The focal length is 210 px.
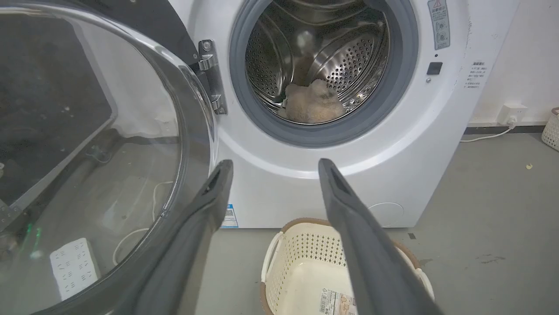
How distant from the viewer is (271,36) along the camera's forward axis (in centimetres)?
69.1

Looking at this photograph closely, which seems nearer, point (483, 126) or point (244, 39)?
point (244, 39)

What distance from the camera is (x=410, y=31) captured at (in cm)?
34.3

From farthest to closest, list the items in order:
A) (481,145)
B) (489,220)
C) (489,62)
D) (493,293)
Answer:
(481,145), (489,220), (493,293), (489,62)

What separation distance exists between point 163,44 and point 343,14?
0.552 m

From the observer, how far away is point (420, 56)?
0.369 meters

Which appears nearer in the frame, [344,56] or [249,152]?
[249,152]

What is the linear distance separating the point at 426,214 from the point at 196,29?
82.3 cm

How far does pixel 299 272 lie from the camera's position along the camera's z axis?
1.849 ft

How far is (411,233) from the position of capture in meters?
0.639

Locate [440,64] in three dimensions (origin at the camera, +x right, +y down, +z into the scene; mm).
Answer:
(296, -160, 373)

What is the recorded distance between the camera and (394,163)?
484 mm

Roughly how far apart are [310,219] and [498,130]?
3.746 ft

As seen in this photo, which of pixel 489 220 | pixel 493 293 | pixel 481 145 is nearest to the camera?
pixel 493 293

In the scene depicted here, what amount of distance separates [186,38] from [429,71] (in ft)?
1.386

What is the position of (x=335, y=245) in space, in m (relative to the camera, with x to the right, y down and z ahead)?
(0.146, 0.235, 0.540)

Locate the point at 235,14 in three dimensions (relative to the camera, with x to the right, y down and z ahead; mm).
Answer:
(-70, -231, 349)

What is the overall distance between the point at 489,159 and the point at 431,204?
1.462 ft

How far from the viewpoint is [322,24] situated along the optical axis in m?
0.659

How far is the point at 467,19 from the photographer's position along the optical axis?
320 millimetres

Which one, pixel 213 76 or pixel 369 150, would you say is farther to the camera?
pixel 369 150

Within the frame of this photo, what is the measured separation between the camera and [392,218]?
60.1 cm

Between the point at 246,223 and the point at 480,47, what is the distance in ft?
2.159
